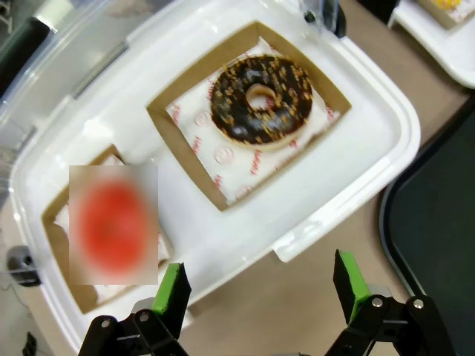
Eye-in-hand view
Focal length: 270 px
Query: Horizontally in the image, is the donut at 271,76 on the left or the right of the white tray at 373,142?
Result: left
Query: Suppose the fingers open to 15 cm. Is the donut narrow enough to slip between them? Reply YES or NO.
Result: YES
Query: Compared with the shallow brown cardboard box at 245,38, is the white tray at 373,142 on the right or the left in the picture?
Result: right
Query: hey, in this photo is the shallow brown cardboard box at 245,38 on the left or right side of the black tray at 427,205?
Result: left
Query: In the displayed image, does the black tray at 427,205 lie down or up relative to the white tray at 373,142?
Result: down
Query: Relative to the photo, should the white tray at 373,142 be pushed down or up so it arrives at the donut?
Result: up
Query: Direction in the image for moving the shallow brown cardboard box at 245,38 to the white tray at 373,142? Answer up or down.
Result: down
